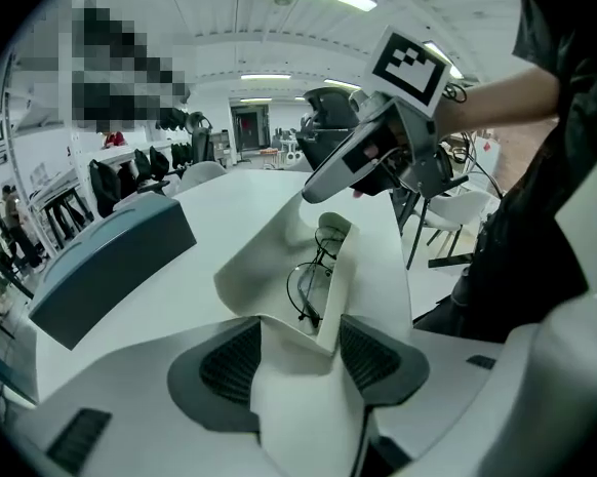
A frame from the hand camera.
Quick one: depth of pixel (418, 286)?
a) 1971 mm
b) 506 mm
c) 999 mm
c
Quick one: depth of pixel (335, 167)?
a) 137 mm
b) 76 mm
a
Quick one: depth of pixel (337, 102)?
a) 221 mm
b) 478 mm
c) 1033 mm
b
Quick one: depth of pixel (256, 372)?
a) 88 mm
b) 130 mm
a
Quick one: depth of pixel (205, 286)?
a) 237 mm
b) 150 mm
b
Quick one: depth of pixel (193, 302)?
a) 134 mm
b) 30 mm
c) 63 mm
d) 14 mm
a
